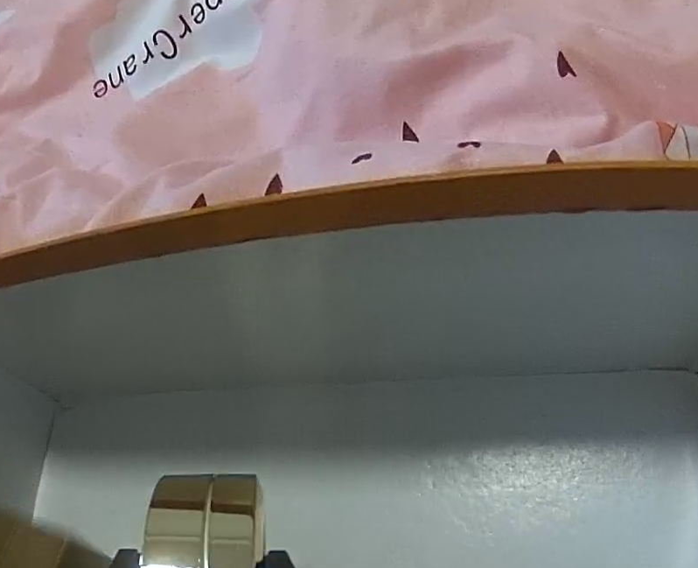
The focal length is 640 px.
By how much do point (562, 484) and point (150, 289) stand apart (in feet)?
0.516

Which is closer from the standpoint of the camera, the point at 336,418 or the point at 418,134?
the point at 336,418

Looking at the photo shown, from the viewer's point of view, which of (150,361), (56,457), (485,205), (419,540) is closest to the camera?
(485,205)

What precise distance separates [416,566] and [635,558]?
80mm

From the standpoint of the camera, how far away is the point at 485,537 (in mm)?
217

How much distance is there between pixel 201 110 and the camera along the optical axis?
0.418m

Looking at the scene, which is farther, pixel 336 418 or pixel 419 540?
pixel 336 418

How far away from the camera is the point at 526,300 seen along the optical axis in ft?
0.648

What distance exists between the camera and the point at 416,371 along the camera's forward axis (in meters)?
0.247

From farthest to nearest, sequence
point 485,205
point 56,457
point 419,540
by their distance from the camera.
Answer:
1. point 56,457
2. point 419,540
3. point 485,205

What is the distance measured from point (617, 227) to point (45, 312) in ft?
0.615

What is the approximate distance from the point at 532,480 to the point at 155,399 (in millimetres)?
164

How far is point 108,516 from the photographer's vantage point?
0.833 feet

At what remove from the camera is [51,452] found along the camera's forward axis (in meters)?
0.279

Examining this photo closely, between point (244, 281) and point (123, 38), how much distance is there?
0.357 metres

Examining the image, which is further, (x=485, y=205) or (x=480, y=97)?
(x=480, y=97)

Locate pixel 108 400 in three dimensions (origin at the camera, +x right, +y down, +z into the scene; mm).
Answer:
(-111, 52, 285)

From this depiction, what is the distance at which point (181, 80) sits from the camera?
17.08 inches

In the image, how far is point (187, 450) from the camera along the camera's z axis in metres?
0.262

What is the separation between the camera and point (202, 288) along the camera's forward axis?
0.662 feet

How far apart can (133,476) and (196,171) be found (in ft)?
0.556

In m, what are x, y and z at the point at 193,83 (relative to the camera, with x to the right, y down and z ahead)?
(-0.100, -0.141, 0.432)

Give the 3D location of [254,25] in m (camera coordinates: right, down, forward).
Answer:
(-0.054, -0.172, 0.409)
